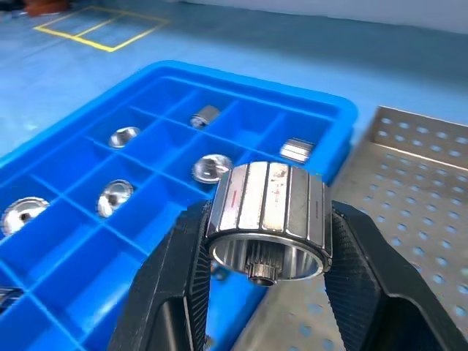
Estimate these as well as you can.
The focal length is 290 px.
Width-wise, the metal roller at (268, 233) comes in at 3.2 centimeters.
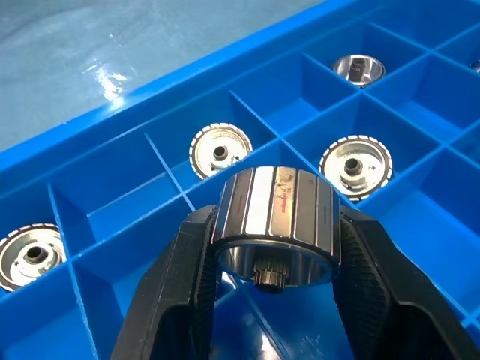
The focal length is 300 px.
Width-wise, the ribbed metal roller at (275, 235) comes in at 3.3 centimeters.
